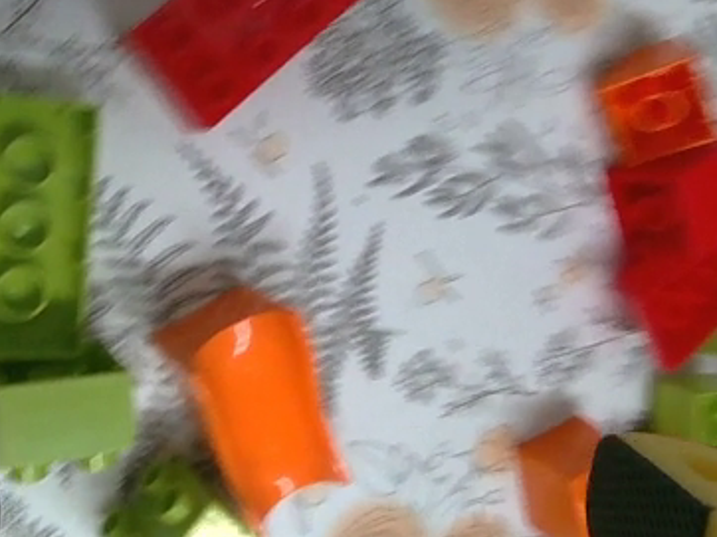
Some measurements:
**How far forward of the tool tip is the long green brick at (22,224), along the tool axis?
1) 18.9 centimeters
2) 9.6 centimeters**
2) 9.6 centimeters

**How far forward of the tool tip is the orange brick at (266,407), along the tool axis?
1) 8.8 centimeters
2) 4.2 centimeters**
1) 8.8 centimeters

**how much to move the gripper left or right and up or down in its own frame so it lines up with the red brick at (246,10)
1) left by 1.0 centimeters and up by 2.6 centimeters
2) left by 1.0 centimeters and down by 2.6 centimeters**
1) left by 1.0 centimeters and up by 2.6 centimeters

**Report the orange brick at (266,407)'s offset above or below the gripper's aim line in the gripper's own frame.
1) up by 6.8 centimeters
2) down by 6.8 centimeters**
2) down by 6.8 centimeters

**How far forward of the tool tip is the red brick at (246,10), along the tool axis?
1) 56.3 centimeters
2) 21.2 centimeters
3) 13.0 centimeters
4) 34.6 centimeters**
3) 13.0 centimeters

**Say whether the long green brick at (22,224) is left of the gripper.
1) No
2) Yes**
2) Yes

